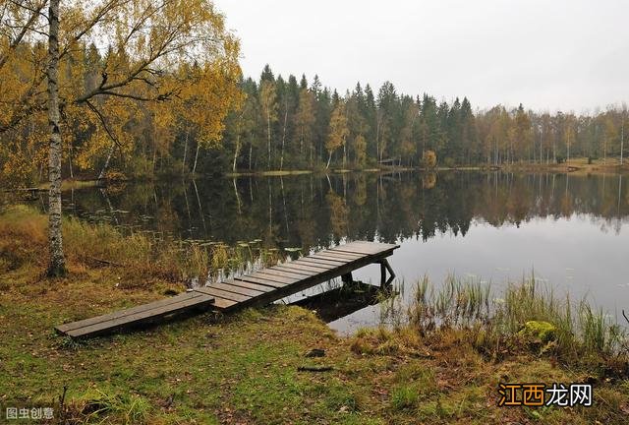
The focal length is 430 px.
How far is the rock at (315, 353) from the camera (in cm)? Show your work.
Endpoints: (305, 354), (325, 354)
Actual size ~ 30.8 cm
Size in the image = 325 - 305 = 20 px
Distance = focal length * actual size / size in the image = 430 * 30.8 / 20 = 662.2 cm
